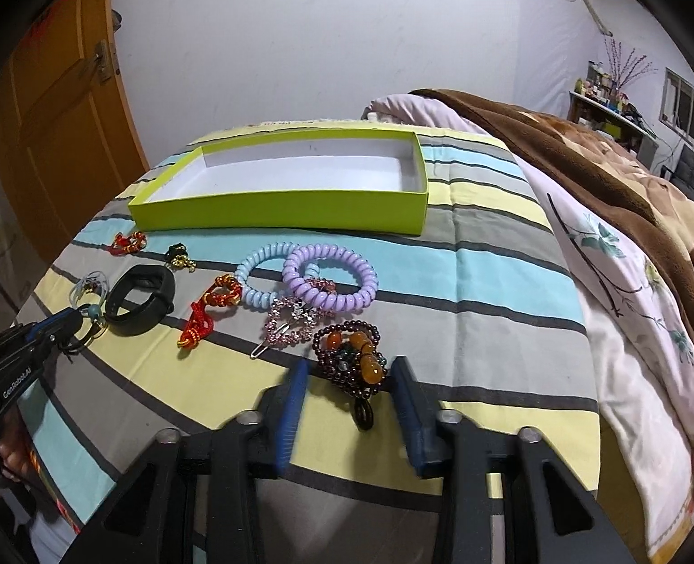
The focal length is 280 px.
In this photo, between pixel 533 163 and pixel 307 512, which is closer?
pixel 307 512

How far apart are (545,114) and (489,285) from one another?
0.98 meters

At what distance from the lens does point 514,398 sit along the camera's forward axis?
0.11 m

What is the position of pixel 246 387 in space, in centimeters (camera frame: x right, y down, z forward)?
(-4.9, 5.1, 12.2)

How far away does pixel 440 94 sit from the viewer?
55.1cm

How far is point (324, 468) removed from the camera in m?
0.10

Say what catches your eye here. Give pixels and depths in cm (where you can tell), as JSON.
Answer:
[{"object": "pink clip", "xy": [294, 323], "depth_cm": 14.6}, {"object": "green box", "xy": [281, 213], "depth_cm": 19.2}, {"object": "bead bracelet", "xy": [351, 353]}, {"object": "dark pendant", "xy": [365, 414], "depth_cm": 10.8}]

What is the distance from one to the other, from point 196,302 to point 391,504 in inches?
5.91

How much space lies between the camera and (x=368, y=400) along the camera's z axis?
116 mm

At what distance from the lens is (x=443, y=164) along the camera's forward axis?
0.27 m

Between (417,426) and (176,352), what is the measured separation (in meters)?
0.14

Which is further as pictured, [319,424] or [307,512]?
[319,424]

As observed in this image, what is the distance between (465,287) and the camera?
0.511 ft

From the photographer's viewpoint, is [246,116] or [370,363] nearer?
[370,363]

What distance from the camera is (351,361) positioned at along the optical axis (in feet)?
0.37

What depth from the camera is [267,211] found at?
0.19 meters

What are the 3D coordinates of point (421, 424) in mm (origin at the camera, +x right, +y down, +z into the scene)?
(23, 43, 74)

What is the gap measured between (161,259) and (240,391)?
0.15m
